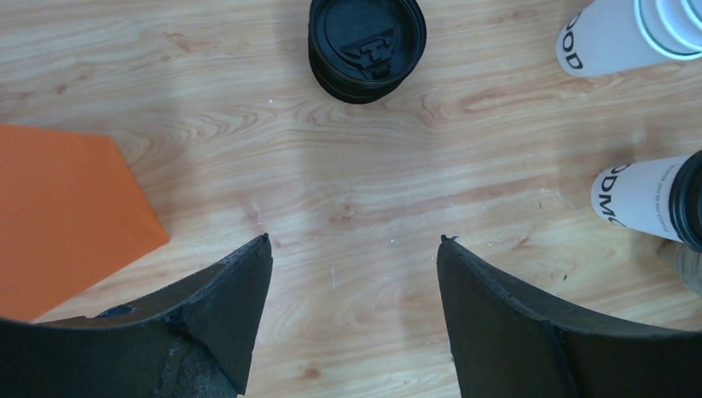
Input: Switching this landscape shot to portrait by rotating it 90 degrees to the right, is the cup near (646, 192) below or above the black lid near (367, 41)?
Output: below
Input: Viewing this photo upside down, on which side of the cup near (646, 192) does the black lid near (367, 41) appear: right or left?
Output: right
